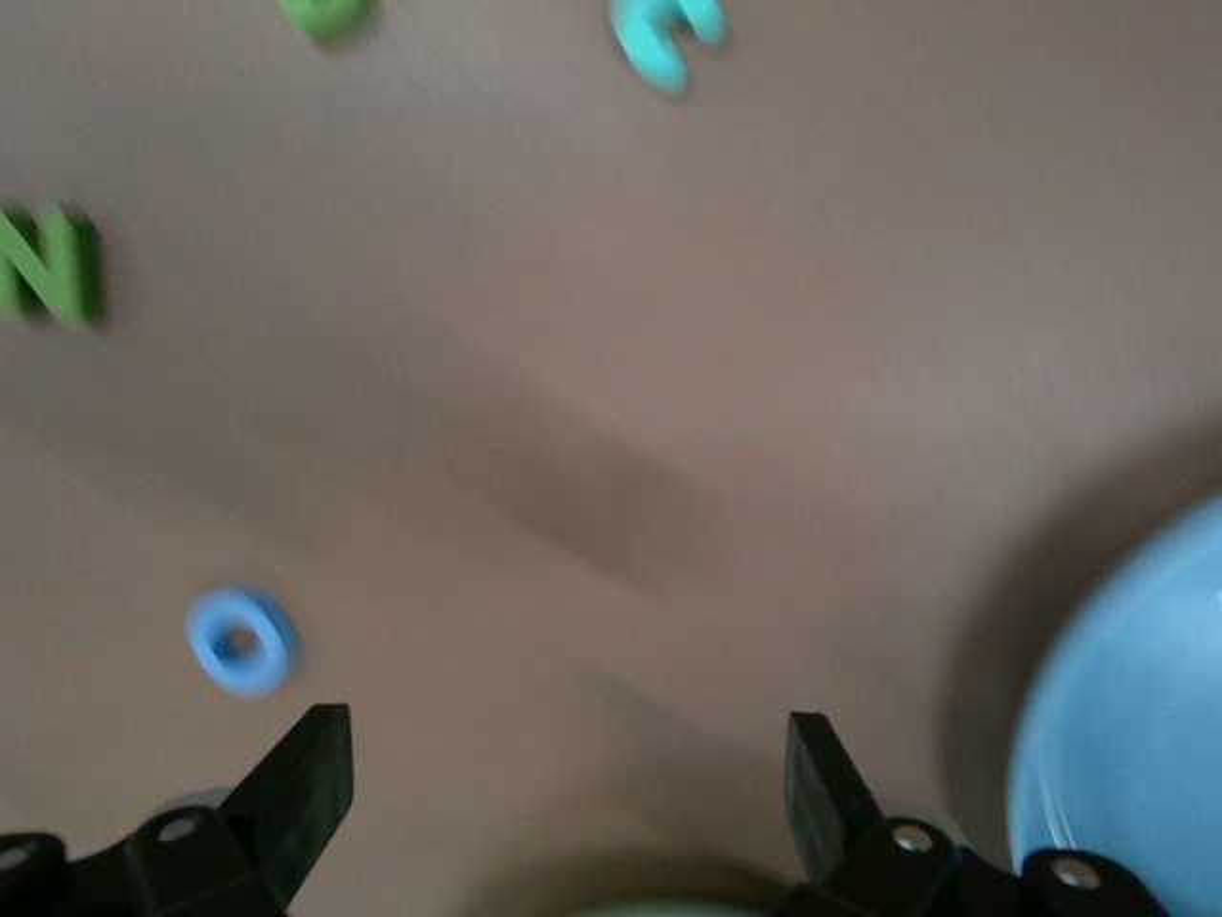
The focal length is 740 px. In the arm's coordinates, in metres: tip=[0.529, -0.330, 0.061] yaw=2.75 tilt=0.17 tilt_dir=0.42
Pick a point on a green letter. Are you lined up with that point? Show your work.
Green letter: at (48, 258)
Going straight down, the gripper lands at: (607, 624)
Error right in the picture ≈ -0.163 m
Error up in the picture ≈ 0.114 m
Picture right, in the arm's axes = (cos(yaw), sin(yaw)) = (cos(2.75), sin(2.75)) = (-0.924, 0.382)
Picture up, in the arm's axes = (-sin(yaw), cos(yaw)) = (-0.382, -0.924)
Move = error right * picture right + error up * picture up = -0.163 * (-0.924, 0.382) + 0.114 * (-0.382, -0.924) = (0.107, -0.168) m
Target = tip + move = (0.529, -0.330) + (0.107, -0.168) = (0.636, -0.498) m
Length of the move = sqrt(0.107^2 + (-0.168)^2) = 0.199 m
Lined up (within 0.02 m)? 0.199 >= 0.02, so no
